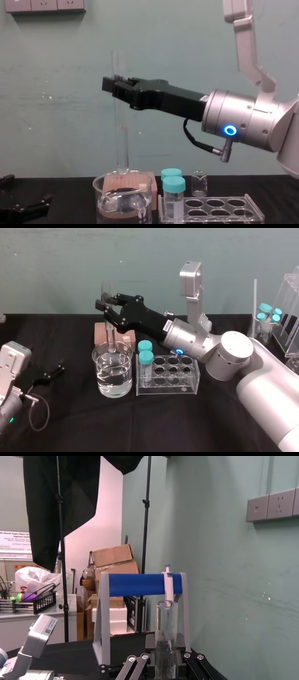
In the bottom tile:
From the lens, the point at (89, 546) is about 2.6m away.
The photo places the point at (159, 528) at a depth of 1.6m.
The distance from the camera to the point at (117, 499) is 2.7m.
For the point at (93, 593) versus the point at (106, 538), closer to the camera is the point at (93, 593).
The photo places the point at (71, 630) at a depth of 1.2m.
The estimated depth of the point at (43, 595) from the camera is 1.1m.
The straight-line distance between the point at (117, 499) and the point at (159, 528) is 1.3m.
